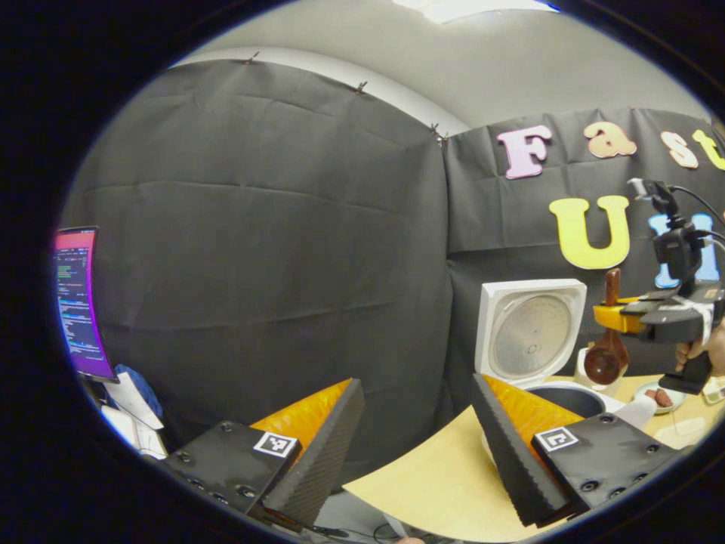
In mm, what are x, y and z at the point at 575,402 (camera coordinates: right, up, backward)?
(444, -337, -294)

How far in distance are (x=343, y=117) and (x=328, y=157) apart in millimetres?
277

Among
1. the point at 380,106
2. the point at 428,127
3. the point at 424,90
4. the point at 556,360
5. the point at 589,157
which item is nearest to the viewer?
the point at 556,360

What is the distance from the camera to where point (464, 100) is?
1977mm

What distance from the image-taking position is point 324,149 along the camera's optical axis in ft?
2.59

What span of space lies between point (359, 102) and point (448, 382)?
1.70 m

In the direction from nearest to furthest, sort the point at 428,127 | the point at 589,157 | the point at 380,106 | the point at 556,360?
1. the point at 556,360
2. the point at 589,157
3. the point at 380,106
4. the point at 428,127

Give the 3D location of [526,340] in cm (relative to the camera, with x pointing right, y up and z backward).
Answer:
(32.7, -16.3, -39.1)

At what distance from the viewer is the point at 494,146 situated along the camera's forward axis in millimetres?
999

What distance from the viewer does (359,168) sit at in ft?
2.92

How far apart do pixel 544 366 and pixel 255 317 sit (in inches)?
30.24

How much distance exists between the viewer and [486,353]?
40.0 cm

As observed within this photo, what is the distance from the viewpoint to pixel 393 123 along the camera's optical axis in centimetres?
104.0

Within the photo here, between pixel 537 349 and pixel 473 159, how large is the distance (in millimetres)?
1183

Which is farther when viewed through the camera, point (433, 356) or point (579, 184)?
point (433, 356)

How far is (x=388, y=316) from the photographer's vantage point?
0.94 m

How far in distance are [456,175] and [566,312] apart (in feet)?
3.67

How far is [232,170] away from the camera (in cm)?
59.4

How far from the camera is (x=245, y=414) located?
579 mm

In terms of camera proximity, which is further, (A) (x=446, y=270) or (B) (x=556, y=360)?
(A) (x=446, y=270)

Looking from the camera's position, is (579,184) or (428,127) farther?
(428,127)

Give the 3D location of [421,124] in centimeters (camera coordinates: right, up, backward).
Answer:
(30.6, 103.8, -119.7)

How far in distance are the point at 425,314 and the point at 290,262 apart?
2.133 feet
